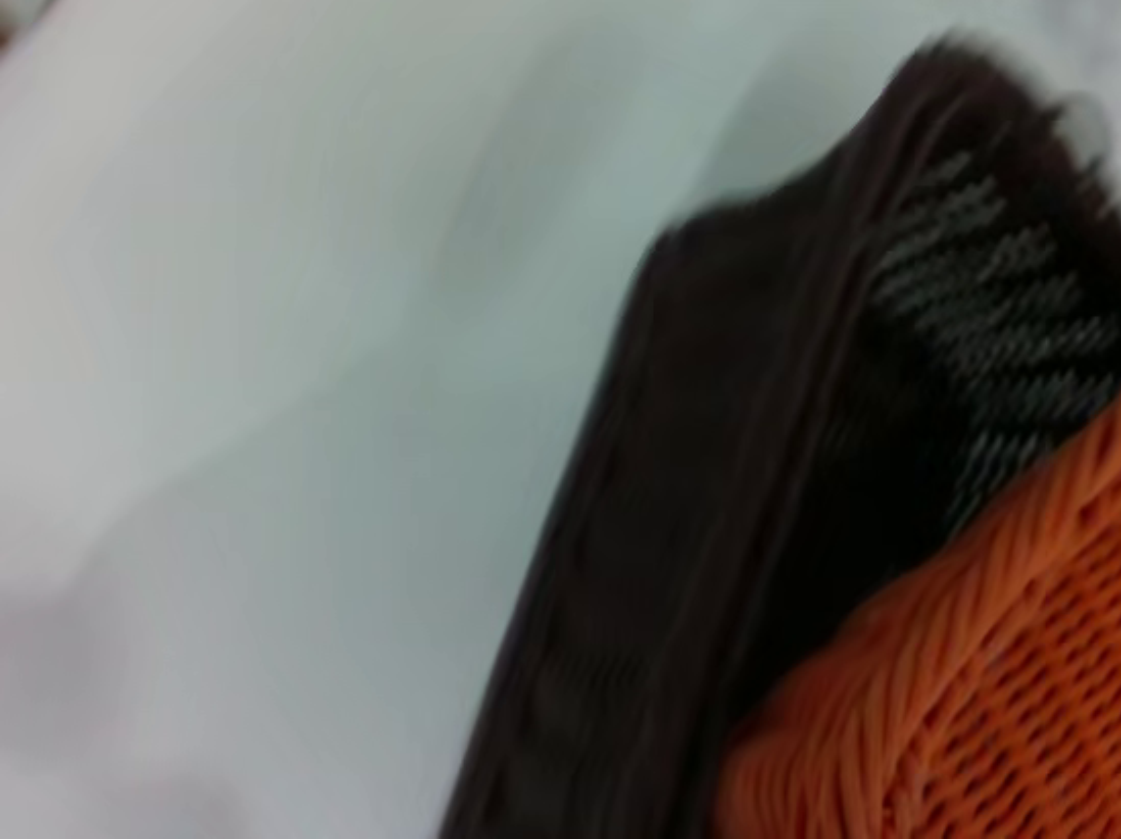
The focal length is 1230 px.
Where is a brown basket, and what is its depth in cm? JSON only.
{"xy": [742, 541], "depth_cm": 24.5}
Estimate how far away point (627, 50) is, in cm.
36.2
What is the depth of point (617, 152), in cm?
35.7
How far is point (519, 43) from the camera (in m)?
0.335
